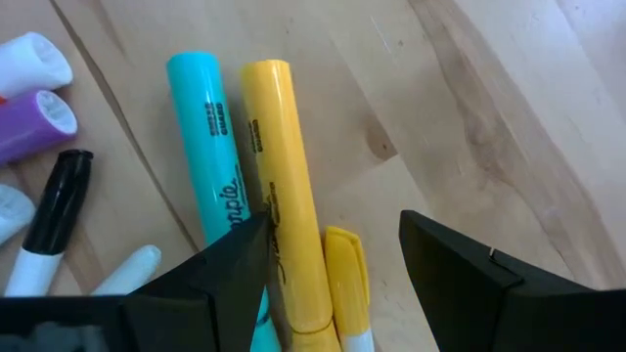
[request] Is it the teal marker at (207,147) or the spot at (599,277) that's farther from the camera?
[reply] spot at (599,277)
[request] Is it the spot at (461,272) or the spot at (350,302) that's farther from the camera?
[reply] spot at (350,302)
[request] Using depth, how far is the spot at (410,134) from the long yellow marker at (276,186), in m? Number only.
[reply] 0.057
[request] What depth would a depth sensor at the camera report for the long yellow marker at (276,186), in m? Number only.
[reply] 0.108
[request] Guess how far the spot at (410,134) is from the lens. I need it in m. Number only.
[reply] 0.125
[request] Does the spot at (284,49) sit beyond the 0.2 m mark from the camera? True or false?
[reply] False.
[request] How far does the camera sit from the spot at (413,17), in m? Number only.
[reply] 0.126
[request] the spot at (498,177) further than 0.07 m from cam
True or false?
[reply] True.
